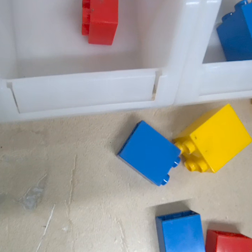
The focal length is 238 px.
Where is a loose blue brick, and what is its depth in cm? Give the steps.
Location: (182, 240)
Opposite edges: (159, 246), (204, 240)
Size in the image = √((204 − 159)² + (246 − 240)²) = 45 px
Real size ≈ 3.5 cm
Distance = focal length × real size ÷ size in the image = 238 × 3.5 ÷ 45 = 18.5 cm
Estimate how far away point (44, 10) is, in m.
0.188
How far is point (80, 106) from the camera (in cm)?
15.6
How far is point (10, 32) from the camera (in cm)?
17.2
